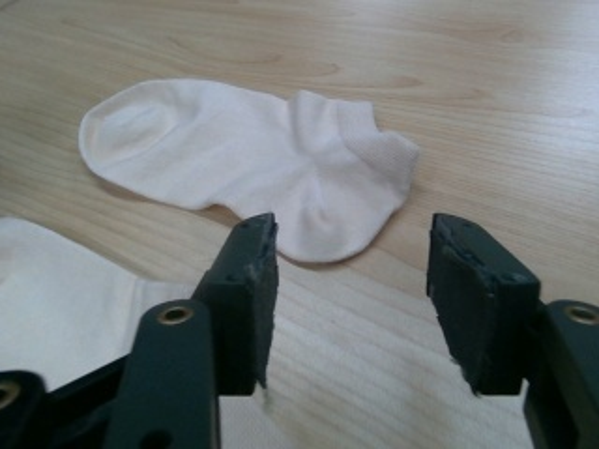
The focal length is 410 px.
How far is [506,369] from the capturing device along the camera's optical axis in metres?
0.073

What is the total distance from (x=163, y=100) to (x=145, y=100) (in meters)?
0.013

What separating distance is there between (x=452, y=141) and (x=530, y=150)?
0.115ft

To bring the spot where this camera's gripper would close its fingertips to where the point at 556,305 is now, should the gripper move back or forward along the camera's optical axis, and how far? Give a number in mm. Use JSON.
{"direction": "back", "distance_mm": 44}

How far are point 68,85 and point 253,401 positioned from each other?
0.835 feet

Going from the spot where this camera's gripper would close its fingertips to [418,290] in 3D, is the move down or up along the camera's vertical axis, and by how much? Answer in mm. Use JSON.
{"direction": "down", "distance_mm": 19}

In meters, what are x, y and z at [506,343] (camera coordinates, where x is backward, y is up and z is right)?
(-0.071, -0.021, 0.037)

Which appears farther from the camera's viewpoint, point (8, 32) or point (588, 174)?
point (8, 32)

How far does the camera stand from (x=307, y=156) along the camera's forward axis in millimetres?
203

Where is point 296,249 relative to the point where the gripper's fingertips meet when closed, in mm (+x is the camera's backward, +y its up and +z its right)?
(-59, -4, -16)

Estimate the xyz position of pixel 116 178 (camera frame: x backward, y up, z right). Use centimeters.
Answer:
(-21.8, 2.4, -9.5)

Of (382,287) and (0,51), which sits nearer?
(382,287)

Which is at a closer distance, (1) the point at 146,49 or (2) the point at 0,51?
(1) the point at 146,49

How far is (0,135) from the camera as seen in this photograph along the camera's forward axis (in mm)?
260

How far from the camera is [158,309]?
0.071m

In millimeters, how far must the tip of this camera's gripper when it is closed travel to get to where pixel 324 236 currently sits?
61

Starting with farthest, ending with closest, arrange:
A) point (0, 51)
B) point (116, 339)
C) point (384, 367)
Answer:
point (0, 51)
point (116, 339)
point (384, 367)

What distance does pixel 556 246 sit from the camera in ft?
0.494

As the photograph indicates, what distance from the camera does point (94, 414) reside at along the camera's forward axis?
0.062 metres

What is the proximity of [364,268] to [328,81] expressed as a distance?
12.7 centimetres

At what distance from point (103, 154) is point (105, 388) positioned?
19.5 cm

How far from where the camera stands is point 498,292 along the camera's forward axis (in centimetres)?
6.8

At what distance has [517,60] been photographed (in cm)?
21.9

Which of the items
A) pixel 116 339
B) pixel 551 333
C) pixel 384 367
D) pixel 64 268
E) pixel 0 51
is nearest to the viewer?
pixel 551 333

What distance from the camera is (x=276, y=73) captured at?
9.81 inches

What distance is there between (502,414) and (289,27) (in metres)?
0.260

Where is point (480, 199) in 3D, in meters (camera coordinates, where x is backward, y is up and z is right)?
(-0.169, 0.011, 0.077)
